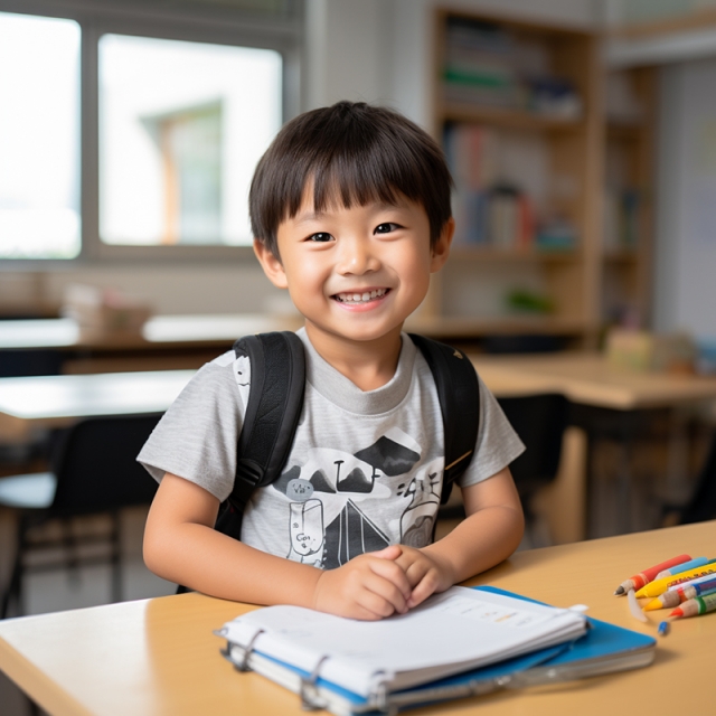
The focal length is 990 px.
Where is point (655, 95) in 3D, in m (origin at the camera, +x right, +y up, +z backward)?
(1.80, 1.59, -6.01)

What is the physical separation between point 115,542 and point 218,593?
198 centimetres

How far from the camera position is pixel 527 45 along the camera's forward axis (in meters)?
5.70

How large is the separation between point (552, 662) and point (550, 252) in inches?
198

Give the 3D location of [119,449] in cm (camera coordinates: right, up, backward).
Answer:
(-49, -19, -205)

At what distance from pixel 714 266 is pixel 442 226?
16.6ft

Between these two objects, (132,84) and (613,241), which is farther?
(613,241)

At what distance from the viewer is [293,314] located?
13.3 feet

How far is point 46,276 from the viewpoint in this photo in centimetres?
450

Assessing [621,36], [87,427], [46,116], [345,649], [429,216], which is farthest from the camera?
[621,36]

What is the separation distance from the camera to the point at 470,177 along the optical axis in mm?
5305

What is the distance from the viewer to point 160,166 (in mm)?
4930

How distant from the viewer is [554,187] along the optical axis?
5.83 m

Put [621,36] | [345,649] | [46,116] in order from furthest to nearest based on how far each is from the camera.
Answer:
[621,36] → [46,116] → [345,649]

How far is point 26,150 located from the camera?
179 inches

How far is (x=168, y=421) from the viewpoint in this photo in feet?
3.36

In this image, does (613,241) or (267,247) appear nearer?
(267,247)

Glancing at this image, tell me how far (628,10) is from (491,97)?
2.90 feet

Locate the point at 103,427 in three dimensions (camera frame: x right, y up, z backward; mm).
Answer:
(-518, -142, -2018)

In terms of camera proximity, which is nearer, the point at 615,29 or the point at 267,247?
the point at 267,247

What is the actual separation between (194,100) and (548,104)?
1.96 m

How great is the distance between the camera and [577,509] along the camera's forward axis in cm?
318

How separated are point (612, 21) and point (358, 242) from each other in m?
4.99
